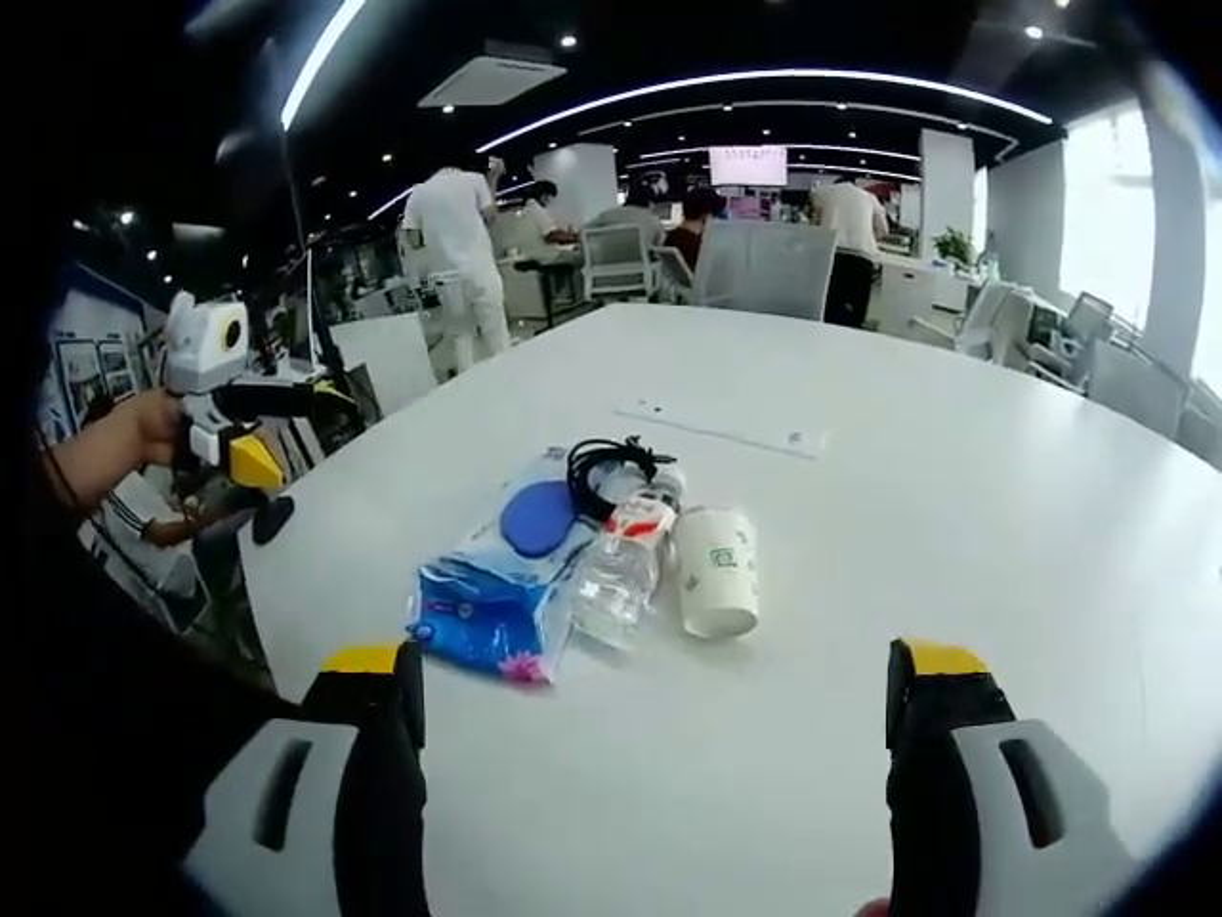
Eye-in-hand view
Operator: Is the white paper cup located at (718, 570) narrow enough for fingers limited to a 0.024 m opening?
Robot: no
Operator: Okay, so there's the white paper cup located at (718, 570). Is the blue round lid located at (541, 512) closer to the camera than that, or farther?
Robot: farther
Operator: Would you say the red label located at (642, 528) is farther from the viewer than the thin white strip located at (722, 428), or closer to the viewer?
Robot: closer
